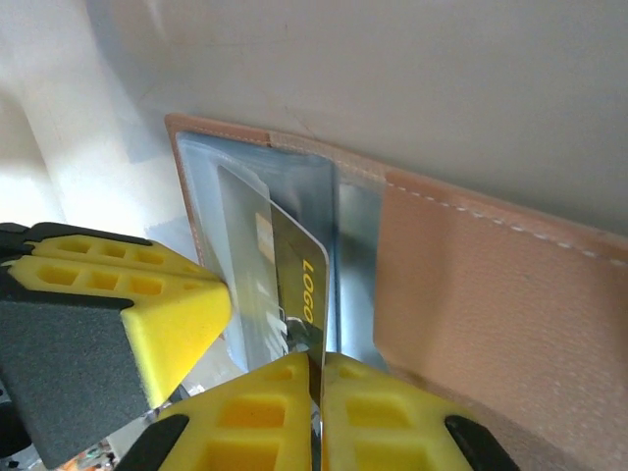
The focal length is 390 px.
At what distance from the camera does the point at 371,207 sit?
3.28 inches

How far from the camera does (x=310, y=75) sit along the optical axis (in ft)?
0.28

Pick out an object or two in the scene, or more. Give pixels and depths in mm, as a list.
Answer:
- dark card (299, 280): 90 mm

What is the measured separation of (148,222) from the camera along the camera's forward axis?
237 mm

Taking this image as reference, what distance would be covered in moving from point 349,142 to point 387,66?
0.061ft

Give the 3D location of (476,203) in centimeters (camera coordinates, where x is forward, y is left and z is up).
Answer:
(6.3, -2.7, 0.5)

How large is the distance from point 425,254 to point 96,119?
0.25m

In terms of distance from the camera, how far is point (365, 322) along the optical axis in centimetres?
9.9

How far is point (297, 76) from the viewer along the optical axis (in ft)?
0.29

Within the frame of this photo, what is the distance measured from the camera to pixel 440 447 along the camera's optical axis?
55 millimetres

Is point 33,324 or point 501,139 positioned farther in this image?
point 33,324

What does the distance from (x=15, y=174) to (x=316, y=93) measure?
2.087 ft

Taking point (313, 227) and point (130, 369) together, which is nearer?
point (313, 227)

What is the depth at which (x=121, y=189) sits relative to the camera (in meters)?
0.26

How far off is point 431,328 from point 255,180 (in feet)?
0.17

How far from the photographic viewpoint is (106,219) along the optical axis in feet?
1.12

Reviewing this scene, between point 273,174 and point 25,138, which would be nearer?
point 273,174

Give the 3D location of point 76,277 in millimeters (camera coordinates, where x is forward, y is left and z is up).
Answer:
(117, 72, -13)
